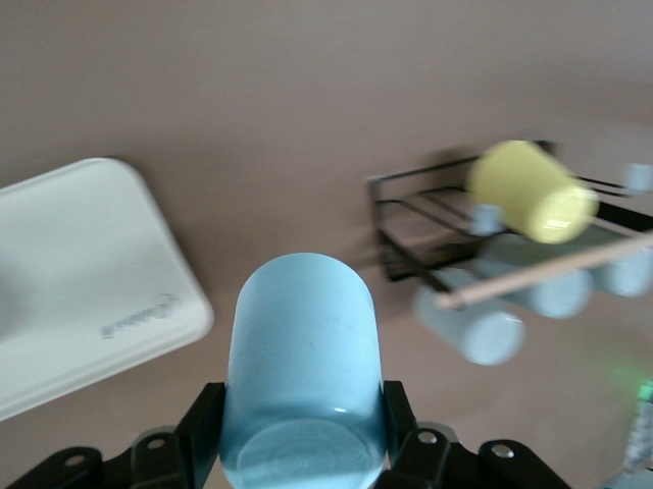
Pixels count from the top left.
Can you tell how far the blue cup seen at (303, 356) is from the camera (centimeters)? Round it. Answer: 13 cm.
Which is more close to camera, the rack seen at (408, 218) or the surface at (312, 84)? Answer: The surface at (312, 84).
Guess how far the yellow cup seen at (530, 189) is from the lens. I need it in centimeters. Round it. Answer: 34 cm.
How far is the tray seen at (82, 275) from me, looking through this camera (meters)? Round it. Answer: 0.40 m.
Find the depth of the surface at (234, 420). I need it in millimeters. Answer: 122 mm.
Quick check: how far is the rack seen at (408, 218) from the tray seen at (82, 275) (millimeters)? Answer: 361 mm.
